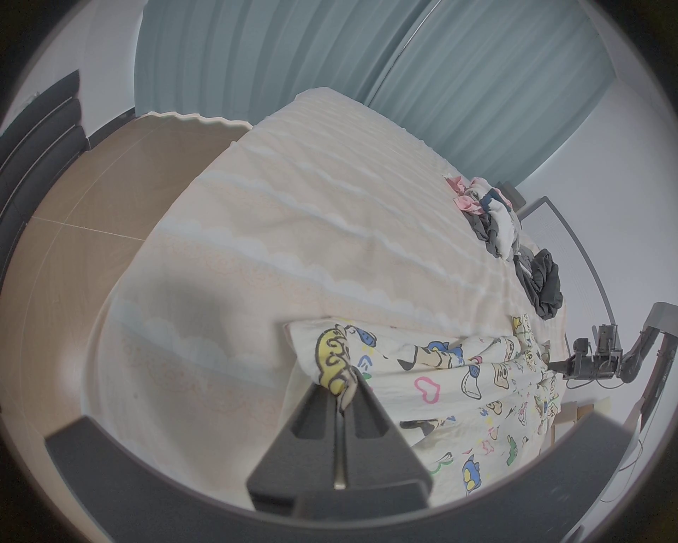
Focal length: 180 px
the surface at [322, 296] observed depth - 14 cm.
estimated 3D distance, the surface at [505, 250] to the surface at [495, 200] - 15 cm.
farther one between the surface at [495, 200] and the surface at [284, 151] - The surface at [495, 200].
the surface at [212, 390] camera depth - 8 cm.
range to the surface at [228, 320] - 10 cm.
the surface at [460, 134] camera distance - 102 cm.
